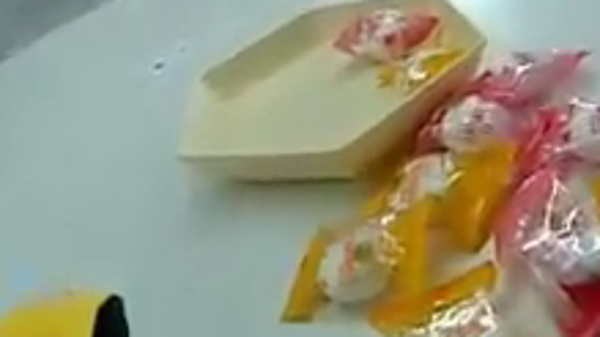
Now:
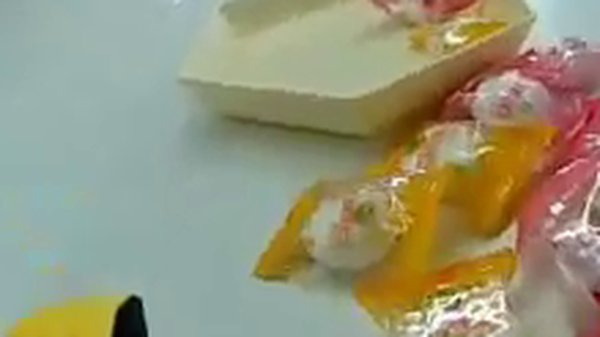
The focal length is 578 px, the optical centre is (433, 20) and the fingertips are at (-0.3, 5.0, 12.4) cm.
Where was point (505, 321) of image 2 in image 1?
[493, 323]
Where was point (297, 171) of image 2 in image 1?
[299, 222]
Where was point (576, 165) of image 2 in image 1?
[536, 177]
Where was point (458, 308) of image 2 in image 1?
[453, 318]
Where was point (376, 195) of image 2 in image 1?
[371, 235]
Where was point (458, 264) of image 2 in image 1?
[450, 282]
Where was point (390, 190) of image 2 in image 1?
[381, 228]
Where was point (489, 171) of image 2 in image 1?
[462, 194]
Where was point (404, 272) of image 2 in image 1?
[404, 295]
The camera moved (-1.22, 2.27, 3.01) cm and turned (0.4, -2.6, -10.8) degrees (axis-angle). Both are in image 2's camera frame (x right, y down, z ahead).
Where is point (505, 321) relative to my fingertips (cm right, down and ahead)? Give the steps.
Same point in image 1: (493, 323)
Lens distortion: too large to triangulate
Depth ≈ 14.1 cm
Right of the camera ≈ 1.9 cm
Down from the camera ≈ 8.2 cm
From the fingertips = (right, down, depth) - fingertips = (1.9, 8.2, 14.1) - (-0.3, 5.0, 12.4) = (2.2, 3.2, 1.7) cm
Is that point where the fingertips would close? no
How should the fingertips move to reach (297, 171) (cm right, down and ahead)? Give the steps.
Same point in image 1: (299, 222)
Lens distortion: too large to triangulate
Depth ≈ 25.2 cm
Right of the camera ≈ -6.2 cm
Down from the camera ≈ 6.9 cm
From the fingertips = (right, down, depth) - fingertips = (-6.2, 6.9, 25.2) - (-0.3, 5.0, 12.4) = (-5.9, 1.9, 12.8) cm
Is that point where the fingertips would close? no
